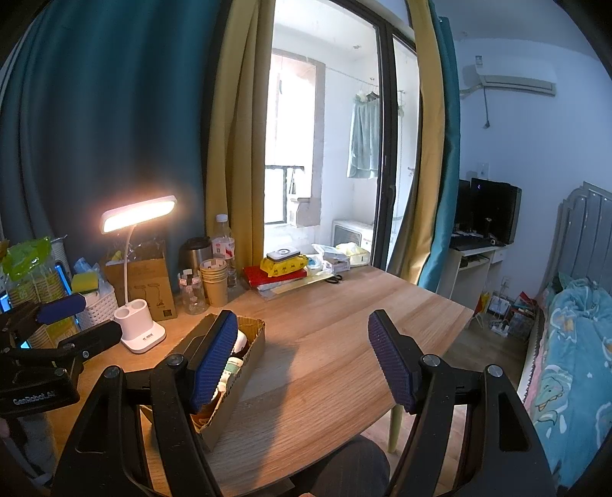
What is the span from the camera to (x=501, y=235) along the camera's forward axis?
1.29 m

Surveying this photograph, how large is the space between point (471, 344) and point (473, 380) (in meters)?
1.81

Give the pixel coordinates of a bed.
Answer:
(566, 344)

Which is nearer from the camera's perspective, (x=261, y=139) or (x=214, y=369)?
(x=214, y=369)

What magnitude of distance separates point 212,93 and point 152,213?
1.266 ft

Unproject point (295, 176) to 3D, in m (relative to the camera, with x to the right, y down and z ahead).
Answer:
(-0.078, -0.807, 2.492)

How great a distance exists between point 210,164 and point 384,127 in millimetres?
969

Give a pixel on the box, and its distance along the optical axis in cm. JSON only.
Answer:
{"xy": [236, 386], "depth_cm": 30.3}

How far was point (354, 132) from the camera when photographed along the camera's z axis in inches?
75.55

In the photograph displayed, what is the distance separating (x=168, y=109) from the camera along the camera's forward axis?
447 mm

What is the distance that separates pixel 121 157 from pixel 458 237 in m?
1.64

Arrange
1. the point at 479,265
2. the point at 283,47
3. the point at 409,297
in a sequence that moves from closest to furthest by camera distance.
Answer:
1. the point at 409,297
2. the point at 479,265
3. the point at 283,47

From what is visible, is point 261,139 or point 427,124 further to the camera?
point 427,124

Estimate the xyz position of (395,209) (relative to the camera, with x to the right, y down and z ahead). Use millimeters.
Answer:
(540, -237, 1295)

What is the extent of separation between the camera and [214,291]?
56.6 centimetres

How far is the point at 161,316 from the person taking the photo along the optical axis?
0.49 m

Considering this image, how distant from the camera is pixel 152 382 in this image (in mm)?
61

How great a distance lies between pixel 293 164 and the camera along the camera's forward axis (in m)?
2.42

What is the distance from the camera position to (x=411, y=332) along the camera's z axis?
1.580 feet
